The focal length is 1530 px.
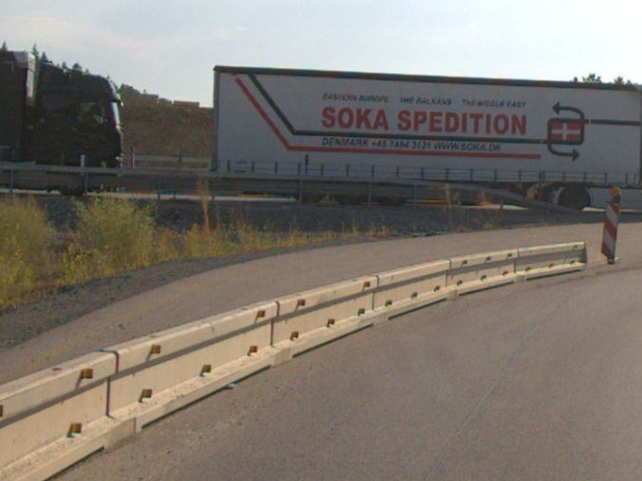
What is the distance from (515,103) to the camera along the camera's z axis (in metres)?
48.3

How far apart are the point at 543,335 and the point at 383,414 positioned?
6.22 meters

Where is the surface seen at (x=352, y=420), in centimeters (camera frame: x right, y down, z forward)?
(21, 113, 1018)

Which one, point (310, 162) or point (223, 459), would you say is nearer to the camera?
point (223, 459)

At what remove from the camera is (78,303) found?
18963mm

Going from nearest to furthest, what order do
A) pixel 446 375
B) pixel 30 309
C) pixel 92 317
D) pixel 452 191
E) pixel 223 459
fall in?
pixel 223 459 → pixel 446 375 → pixel 92 317 → pixel 30 309 → pixel 452 191

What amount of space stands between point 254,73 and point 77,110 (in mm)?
5388

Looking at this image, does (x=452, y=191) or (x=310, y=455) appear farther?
(x=452, y=191)

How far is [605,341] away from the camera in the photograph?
16.1 m

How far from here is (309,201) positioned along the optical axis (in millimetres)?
45738

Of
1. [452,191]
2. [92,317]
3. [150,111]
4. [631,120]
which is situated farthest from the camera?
[150,111]

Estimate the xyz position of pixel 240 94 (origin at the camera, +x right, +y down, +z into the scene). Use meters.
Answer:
(-2.43, -4.30, 47.52)

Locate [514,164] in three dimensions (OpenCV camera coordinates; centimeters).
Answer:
(617, -230, 4844)

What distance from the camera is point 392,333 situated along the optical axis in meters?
15.9

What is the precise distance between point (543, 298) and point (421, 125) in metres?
26.7

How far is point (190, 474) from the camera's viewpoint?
8.21 m

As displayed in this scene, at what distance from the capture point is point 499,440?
9.37m

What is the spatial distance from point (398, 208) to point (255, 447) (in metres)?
36.7

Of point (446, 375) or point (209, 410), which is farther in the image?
point (446, 375)

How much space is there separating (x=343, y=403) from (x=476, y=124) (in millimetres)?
37787

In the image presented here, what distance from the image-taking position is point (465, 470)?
8.38 meters

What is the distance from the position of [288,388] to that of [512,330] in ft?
19.3

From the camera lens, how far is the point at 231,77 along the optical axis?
47.5 m
